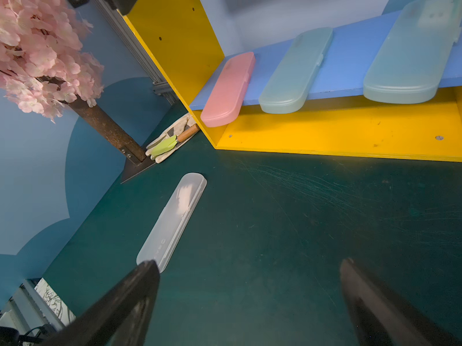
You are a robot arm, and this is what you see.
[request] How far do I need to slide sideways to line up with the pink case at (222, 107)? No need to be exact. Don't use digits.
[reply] Two inches left
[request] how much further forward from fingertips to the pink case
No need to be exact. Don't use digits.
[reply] Twelve inches
